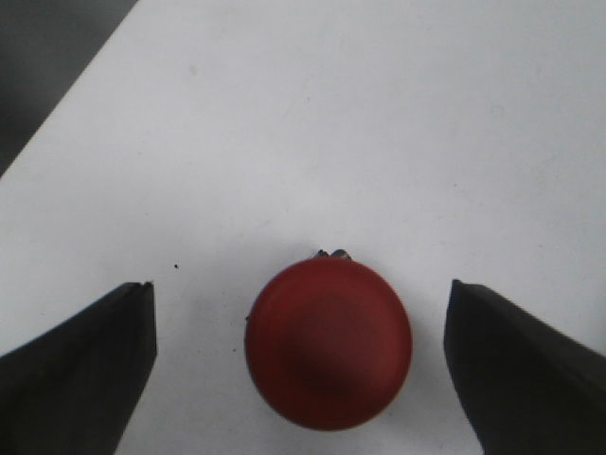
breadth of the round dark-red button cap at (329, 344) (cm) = 3.8
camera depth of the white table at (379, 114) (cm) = 19.3
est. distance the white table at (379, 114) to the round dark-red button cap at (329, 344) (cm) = 11.4
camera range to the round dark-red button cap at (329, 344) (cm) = 10.5
